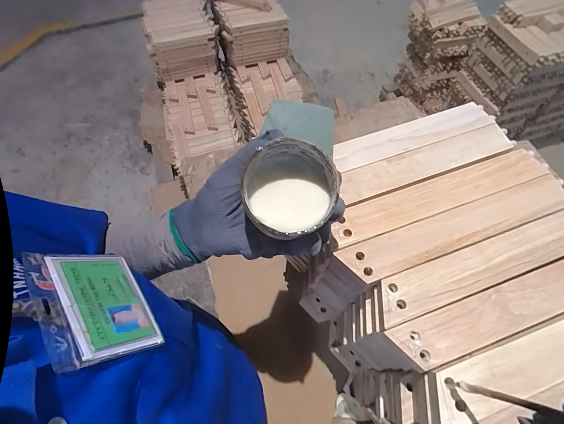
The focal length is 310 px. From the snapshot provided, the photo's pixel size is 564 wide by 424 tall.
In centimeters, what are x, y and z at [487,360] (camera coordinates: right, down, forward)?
(19.0, 13.7, 28.3)

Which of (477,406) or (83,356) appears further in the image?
(477,406)

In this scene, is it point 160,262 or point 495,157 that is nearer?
point 160,262

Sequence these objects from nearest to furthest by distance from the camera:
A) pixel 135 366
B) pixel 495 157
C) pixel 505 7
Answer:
pixel 135 366 → pixel 495 157 → pixel 505 7

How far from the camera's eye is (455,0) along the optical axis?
1594 mm

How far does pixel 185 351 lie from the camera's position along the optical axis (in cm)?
29.8

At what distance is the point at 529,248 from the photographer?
33.6 cm

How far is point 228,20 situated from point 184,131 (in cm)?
62.3

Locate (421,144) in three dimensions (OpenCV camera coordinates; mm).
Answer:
(185, -89, 406)

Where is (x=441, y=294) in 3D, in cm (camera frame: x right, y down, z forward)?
(16.3, 8.4, 31.2)

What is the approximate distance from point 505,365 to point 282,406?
0.400 m

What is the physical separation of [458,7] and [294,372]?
1.874 m

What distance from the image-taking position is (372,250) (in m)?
0.336

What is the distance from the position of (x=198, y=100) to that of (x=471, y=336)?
1620mm

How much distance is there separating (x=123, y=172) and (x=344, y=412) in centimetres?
177.0

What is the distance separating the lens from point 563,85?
1308 mm

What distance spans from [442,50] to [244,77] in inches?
40.95

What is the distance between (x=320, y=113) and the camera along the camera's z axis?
1.006 feet

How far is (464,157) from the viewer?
15.45 inches

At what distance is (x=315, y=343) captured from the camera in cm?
59.9

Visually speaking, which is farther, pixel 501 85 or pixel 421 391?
pixel 501 85

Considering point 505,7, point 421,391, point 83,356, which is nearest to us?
point 83,356

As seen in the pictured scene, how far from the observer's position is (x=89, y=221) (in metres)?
0.359
